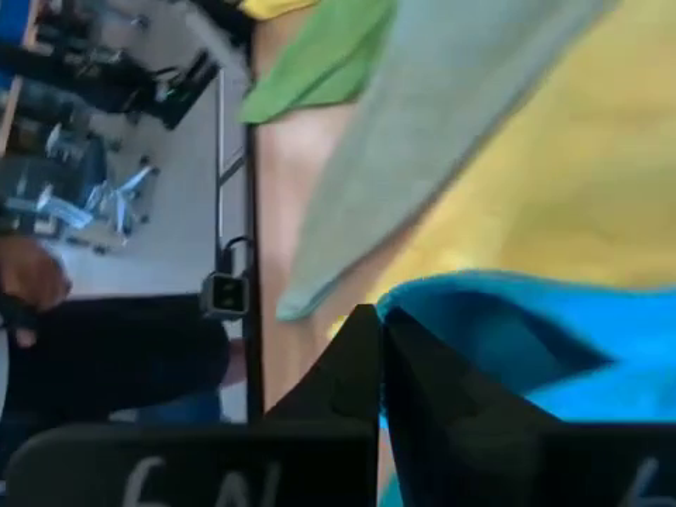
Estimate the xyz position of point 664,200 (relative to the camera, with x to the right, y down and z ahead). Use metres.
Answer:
(0.171, -0.028, 0.236)

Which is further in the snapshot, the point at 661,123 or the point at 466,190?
the point at 466,190

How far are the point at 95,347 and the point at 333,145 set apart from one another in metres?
0.619

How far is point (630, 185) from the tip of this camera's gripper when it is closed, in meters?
0.214

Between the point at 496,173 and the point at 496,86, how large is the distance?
7.1 cm

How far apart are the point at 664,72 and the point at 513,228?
0.382 ft

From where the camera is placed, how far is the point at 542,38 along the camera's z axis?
0.310m

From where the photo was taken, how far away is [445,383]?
0.223 ft

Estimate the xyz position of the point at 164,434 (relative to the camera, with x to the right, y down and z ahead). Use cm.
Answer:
(-1.3, 1.4, 3.4)

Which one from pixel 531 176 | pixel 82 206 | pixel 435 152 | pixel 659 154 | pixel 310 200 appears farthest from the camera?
pixel 82 206

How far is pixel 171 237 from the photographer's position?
10.662 feet

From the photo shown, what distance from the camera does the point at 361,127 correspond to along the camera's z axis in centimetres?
44.1

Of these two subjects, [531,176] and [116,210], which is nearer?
[531,176]

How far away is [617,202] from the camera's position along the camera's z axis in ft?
0.829

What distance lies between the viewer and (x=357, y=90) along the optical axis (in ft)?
1.521

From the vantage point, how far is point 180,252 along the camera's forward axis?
3.061 meters

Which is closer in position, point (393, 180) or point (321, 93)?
point (393, 180)

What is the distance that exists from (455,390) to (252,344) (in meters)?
0.462

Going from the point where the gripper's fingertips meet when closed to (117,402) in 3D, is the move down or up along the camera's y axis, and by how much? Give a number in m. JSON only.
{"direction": "down", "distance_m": 0.252}

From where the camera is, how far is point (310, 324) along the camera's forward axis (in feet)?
1.447

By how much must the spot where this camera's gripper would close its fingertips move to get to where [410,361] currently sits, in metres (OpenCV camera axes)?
(0.001, 0.000, -0.032)

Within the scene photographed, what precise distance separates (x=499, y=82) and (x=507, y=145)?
0.054 meters

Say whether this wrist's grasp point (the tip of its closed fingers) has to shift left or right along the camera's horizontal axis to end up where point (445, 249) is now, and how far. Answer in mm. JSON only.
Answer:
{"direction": "right", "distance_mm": 65}

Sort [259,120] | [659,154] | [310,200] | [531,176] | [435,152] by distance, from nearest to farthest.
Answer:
[659,154]
[531,176]
[435,152]
[310,200]
[259,120]

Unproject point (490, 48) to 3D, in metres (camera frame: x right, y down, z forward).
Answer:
(0.116, -0.155, 0.343)

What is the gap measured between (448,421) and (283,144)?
52.5 cm

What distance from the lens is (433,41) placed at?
0.392 m
